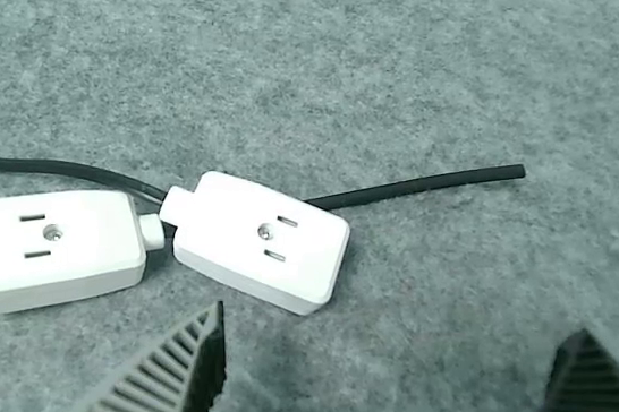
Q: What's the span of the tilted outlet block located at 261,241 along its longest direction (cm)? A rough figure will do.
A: 5
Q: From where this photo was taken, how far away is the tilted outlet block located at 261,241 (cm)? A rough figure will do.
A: 14
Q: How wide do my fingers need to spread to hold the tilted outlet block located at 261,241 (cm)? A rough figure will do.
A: 3
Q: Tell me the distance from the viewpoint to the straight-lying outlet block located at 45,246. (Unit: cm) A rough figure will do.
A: 13
